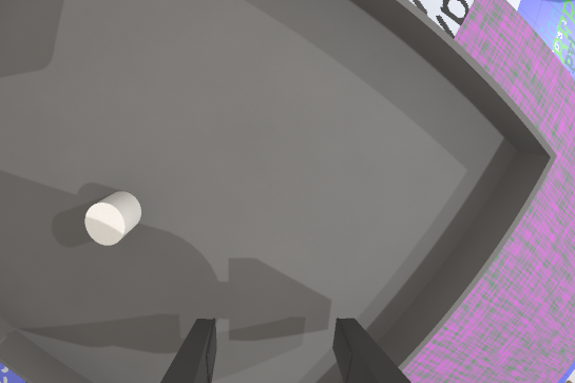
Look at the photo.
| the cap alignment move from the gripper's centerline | Left: 6 centimeters, up: 5 centimeters. |
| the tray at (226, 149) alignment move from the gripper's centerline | Left: 2 centimeters, up: 8 centimeters. |
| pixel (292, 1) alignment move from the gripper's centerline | Right: 1 centimeter, up: 13 centimeters. |
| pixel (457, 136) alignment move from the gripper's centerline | Right: 8 centimeters, up: 8 centimeters. |
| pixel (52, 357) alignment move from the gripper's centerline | Left: 12 centimeters, down: 3 centimeters. |
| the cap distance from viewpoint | 12 centimeters. |
